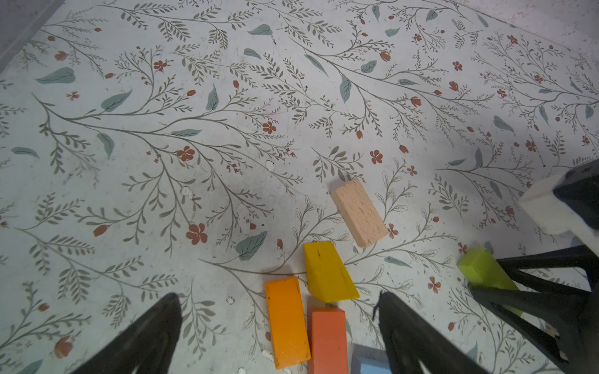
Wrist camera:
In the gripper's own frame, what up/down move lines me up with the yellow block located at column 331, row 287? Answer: 5.3 cm down
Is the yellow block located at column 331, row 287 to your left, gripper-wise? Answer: no
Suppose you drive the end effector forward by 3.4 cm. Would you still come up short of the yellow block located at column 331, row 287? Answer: yes
